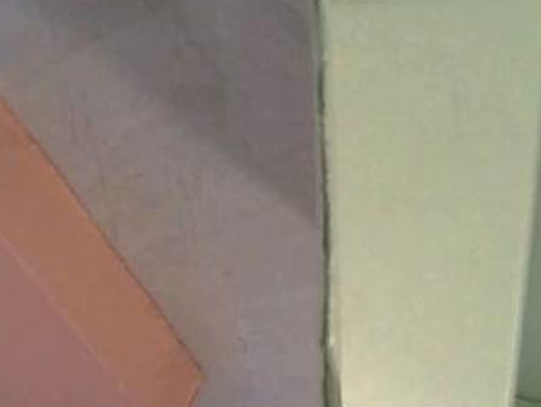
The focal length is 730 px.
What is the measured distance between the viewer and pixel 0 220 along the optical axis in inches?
9.59

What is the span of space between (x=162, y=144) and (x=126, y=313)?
6.7 cm

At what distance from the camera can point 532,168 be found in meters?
0.211

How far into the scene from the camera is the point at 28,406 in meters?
0.276

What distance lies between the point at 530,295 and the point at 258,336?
110 mm

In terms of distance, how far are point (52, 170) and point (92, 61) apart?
0.152 ft

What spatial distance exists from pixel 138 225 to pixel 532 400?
0.157 m

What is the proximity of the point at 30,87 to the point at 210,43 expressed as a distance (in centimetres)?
6.9

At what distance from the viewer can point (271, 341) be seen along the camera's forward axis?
0.289 m

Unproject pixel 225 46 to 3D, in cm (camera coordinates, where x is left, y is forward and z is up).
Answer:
(1.4, 23.7, 5.0)

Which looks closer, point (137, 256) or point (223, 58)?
point (223, 58)

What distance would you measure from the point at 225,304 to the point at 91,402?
62 millimetres

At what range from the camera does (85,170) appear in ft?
0.889

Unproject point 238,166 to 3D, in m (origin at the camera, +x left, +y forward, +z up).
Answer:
(0.011, 0.256, 0.012)

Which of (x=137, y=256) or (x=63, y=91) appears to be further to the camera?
(x=137, y=256)

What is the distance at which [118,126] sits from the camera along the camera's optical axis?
0.259 meters

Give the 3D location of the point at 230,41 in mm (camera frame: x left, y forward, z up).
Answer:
(12, 236, 51)

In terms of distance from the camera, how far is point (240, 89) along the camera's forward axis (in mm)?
243

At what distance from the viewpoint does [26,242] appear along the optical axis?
0.818ft

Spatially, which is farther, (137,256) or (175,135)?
(137,256)

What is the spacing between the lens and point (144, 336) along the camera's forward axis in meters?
0.281
